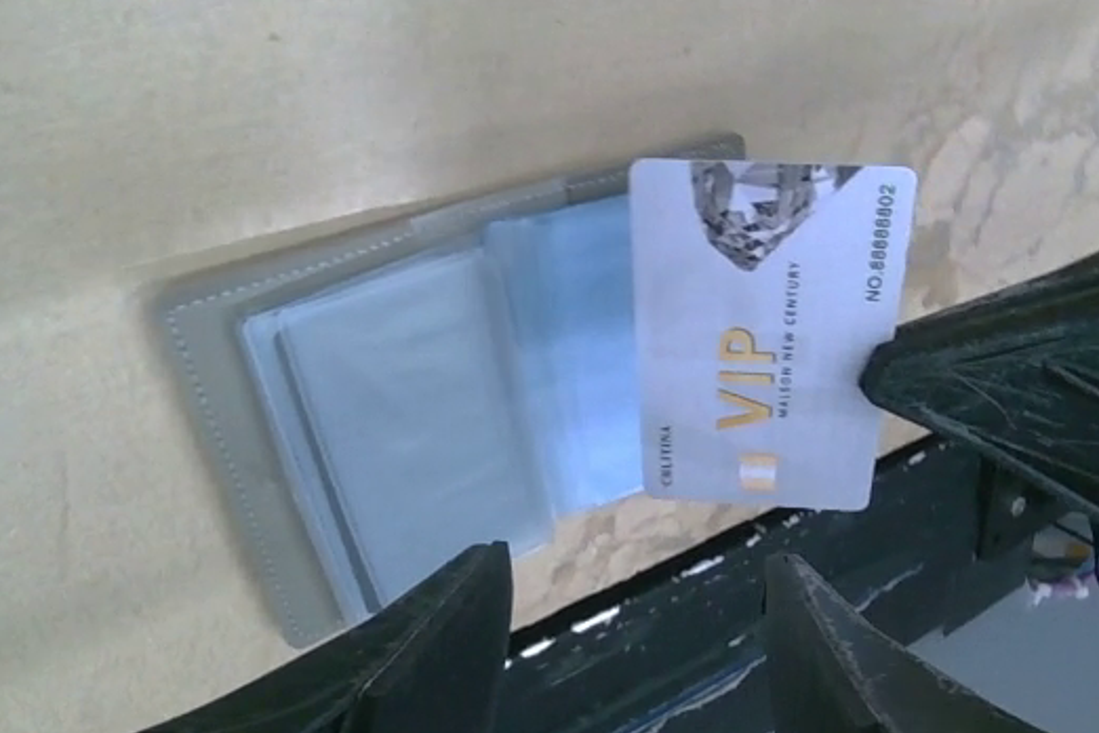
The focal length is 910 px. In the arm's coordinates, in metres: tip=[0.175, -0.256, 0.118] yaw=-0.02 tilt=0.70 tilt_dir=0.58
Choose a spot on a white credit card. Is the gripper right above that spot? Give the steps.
White credit card: pixel (771, 243)
Where the gripper would land: (415, 367)
Offset right in the image ~ 0.052 m
Offset up in the image ~ 0.039 m
Image right, in the arm's axes = (cos(yaw), sin(yaw)) = (cos(-0.02), sin(-0.02)) = (1.000, -0.020)
Image up, in the arm's axes = (-sin(yaw), cos(yaw)) = (0.020, 1.000)
Move = offset right * image right + offset up * image up = 0.052 * (1.000, -0.020) + 0.039 * (0.020, 1.000) = (0.053, 0.038) m
Goal = tip + move = (0.175, -0.256) + (0.053, 0.038) = (0.228, -0.218) m
Length of the move = sqrt(0.053**2 + 0.038**2) = 0.065 m
Lined up (within 0.02 m)? 0.065 >= 0.02, so no
